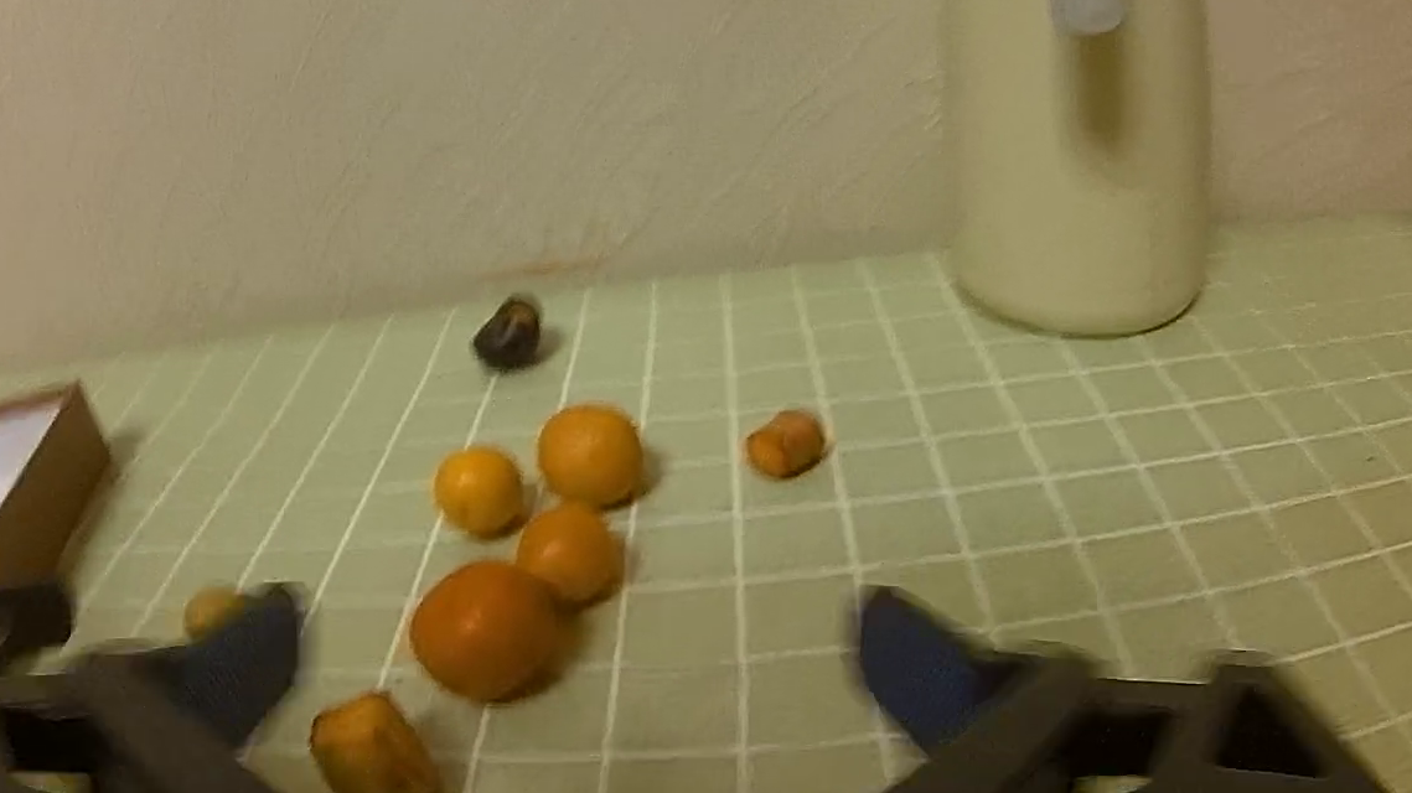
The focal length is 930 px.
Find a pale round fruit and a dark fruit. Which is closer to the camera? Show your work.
Pale round fruit: pixel (591, 454), depth ≈ 33.0 cm
Dark fruit: pixel (508, 341), depth ≈ 44.4 cm
Comparison: 33.0 < 44.4
Answer: pale round fruit
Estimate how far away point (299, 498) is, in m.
0.385
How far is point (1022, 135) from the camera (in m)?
0.354
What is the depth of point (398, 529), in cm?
35.4
